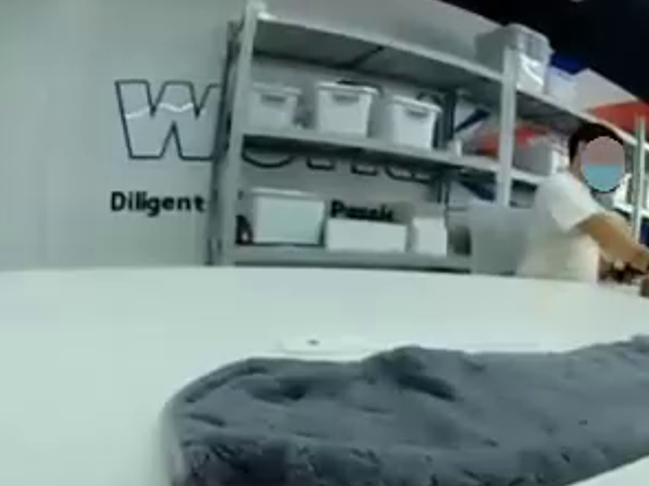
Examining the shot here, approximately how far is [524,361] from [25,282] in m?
0.767

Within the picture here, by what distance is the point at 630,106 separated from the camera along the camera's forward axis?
13.491ft

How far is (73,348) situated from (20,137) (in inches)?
95.82

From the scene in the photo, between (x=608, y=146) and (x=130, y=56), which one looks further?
(x=130, y=56)

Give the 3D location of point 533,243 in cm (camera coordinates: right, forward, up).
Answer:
(75.3, 157.8, 2.1)

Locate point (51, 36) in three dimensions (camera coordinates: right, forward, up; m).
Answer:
(-1.541, 2.155, 1.255)

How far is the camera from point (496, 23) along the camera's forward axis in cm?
330.9

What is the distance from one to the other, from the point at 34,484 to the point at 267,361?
0.505ft

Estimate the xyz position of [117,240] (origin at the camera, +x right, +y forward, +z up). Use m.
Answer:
(-1.157, 2.447, 0.049)

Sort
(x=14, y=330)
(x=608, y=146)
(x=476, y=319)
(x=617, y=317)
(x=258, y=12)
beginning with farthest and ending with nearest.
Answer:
(x=258, y=12) → (x=608, y=146) → (x=617, y=317) → (x=476, y=319) → (x=14, y=330)

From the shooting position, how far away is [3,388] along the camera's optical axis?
0.245 metres

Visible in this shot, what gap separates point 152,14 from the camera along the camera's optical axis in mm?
2402

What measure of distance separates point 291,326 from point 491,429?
29.2cm

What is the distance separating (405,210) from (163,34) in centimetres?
188.9

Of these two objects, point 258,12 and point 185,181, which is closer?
point 258,12

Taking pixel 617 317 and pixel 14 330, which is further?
pixel 617 317

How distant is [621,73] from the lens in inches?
144.83

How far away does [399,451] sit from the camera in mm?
170

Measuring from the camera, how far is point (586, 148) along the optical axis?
154.7 cm

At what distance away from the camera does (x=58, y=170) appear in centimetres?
227.5

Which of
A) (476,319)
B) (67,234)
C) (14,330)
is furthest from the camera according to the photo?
(67,234)

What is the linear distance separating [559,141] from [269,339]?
3615 mm

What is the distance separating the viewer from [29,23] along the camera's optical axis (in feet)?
6.795
